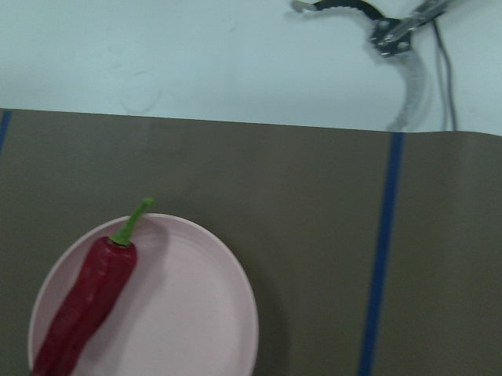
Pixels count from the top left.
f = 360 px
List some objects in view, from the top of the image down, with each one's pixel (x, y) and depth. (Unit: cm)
red chili pepper: [109, 262], 29.7 cm
pink plate: [187, 306], 31.1 cm

